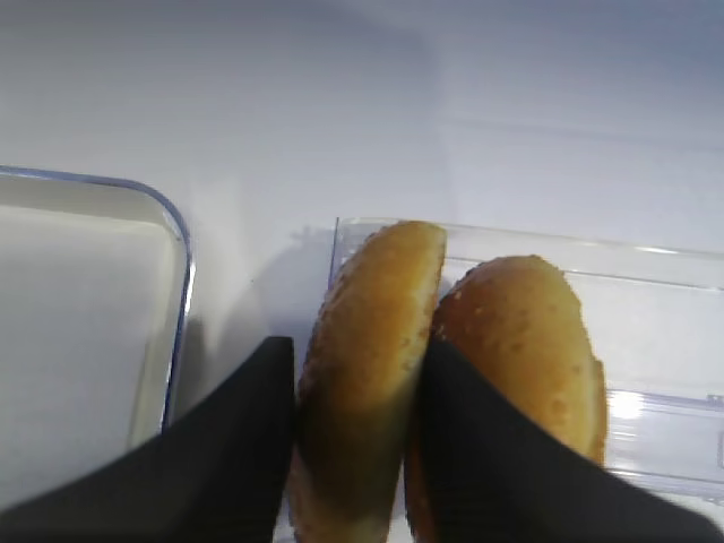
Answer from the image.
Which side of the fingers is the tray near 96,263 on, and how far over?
Lining my fingers up with the tray near 96,263 takes a sideways move of 4.1 in to the left.
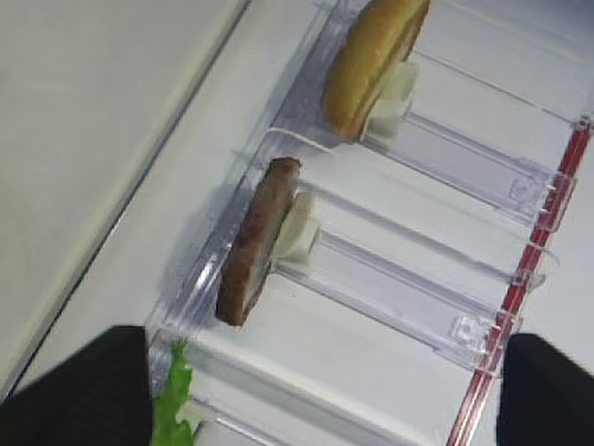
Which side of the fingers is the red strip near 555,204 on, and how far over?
Lining my fingers up with the red strip near 555,204 takes a sideways move of 5.5 in to the right.
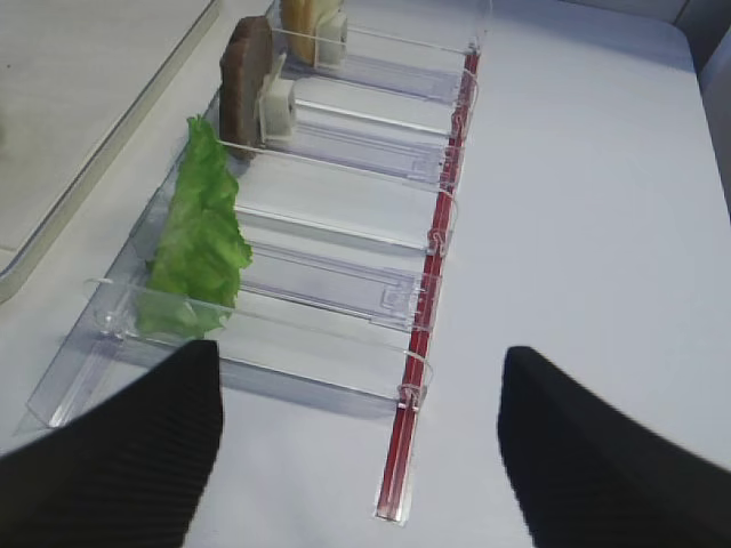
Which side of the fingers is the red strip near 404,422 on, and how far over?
Lining my fingers up with the red strip near 404,422 takes a sideways move of 0.8 in to the right.
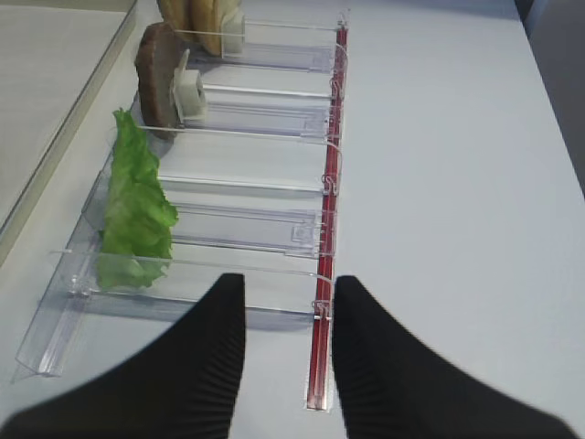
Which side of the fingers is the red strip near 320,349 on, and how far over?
Lining my fingers up with the red strip near 320,349 takes a sideways move of 0.7 in to the right.
